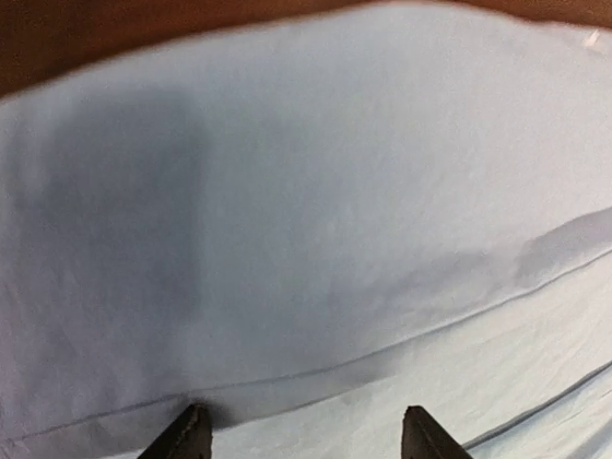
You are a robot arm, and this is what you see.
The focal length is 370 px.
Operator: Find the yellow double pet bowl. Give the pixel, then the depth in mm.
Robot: This photo doesn't show any yellow double pet bowl.
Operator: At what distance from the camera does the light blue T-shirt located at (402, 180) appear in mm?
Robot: 100 mm
